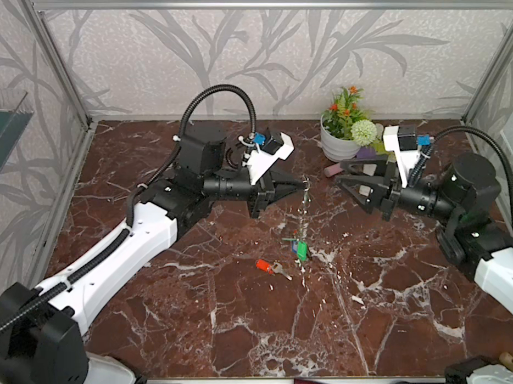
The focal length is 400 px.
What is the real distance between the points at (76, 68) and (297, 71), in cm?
62.6
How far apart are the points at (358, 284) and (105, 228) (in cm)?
62.2
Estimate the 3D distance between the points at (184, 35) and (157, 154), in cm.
34.1
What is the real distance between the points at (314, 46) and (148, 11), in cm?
44.4
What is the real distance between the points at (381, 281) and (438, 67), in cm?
63.6
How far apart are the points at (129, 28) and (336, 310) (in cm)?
85.2
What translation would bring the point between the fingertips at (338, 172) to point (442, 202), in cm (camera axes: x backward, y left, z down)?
6.3, -14.8, 4.3
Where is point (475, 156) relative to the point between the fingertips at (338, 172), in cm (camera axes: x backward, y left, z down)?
10.3, -17.8, -2.8
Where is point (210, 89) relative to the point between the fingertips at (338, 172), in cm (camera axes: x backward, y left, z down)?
10.0, 20.4, -12.5
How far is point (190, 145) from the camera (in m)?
0.587
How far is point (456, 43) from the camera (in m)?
1.097
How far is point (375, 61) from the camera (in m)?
1.142
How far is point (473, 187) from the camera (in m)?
0.549
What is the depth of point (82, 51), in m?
1.100
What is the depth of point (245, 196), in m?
0.667
